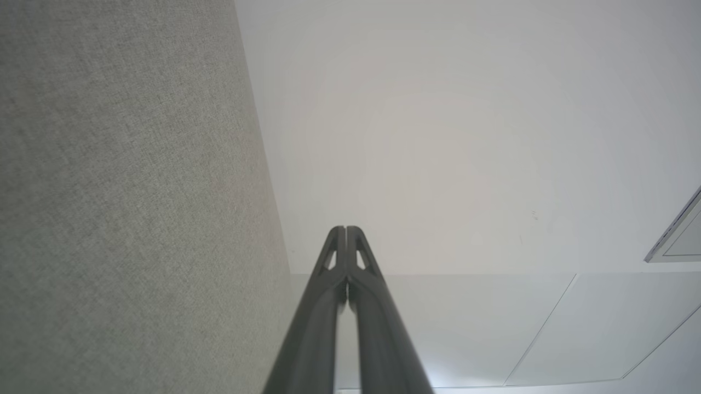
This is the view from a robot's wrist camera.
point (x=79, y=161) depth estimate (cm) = 13.0
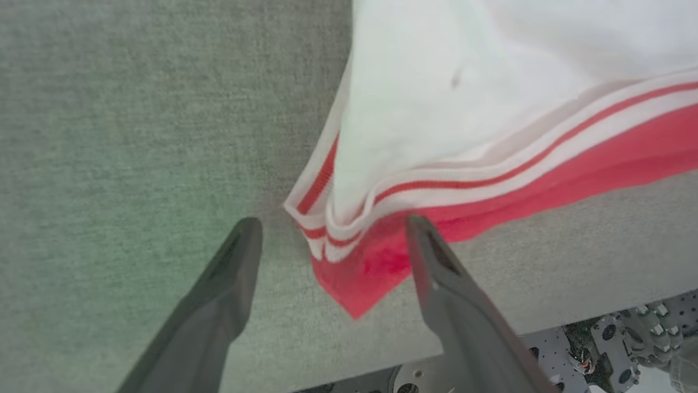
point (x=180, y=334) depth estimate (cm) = 6.6
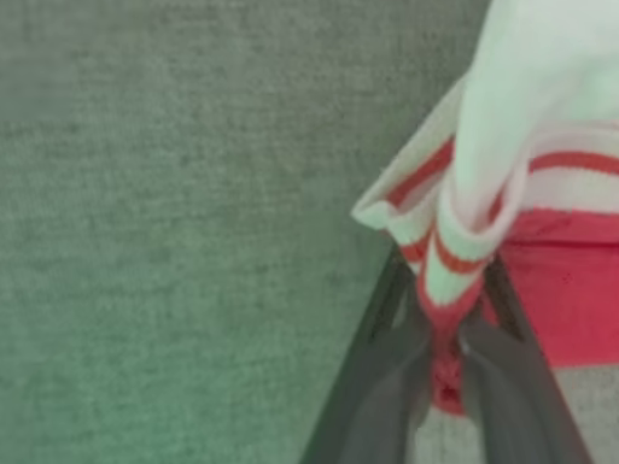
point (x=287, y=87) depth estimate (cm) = 9.1
